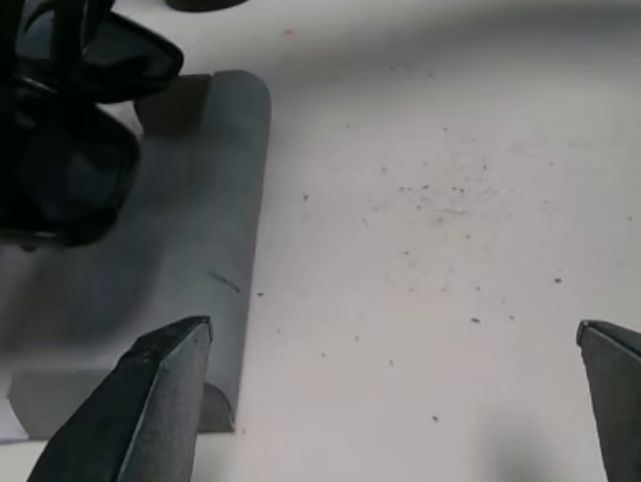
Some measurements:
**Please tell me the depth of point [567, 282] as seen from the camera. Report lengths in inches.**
~7.7in.

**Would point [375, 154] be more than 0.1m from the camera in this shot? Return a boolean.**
True

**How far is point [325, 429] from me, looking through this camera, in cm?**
~16.5cm.

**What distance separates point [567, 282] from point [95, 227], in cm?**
~13.4cm.

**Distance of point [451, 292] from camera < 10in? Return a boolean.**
True

